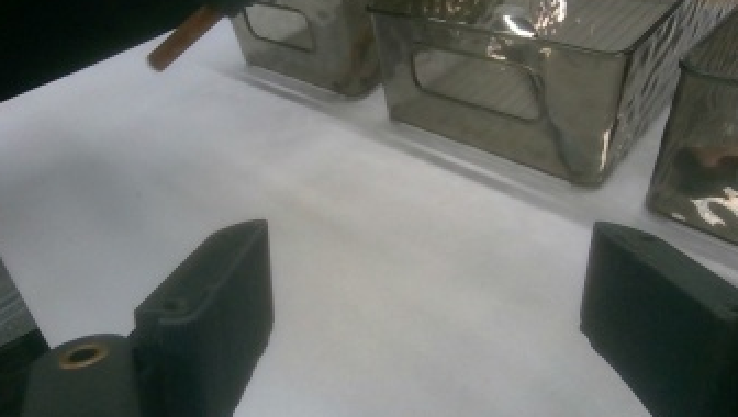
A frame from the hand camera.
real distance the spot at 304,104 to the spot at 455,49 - 151 millimetres
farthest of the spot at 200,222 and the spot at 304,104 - the spot at 304,104
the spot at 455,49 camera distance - 252 millimetres
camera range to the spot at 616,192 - 245 millimetres
